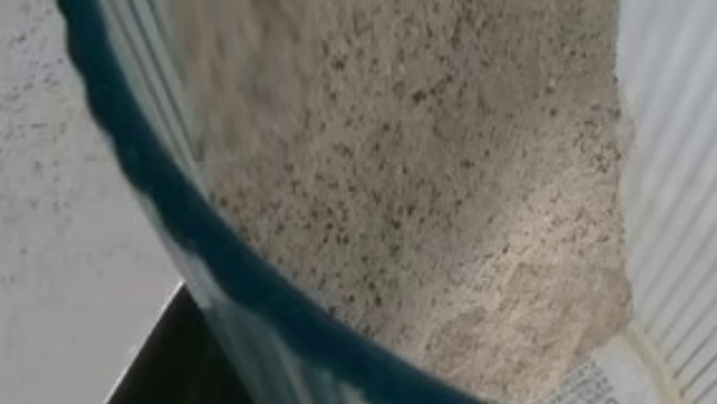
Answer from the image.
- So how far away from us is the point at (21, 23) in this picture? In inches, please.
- 9.9 inches
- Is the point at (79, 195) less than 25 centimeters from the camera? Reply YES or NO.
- NO
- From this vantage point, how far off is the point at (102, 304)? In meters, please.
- 0.503 meters
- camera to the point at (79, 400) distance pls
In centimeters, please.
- 64.7 centimeters
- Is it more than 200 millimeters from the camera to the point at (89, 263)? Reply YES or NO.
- YES
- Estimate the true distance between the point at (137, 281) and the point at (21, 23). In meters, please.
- 0.294 meters
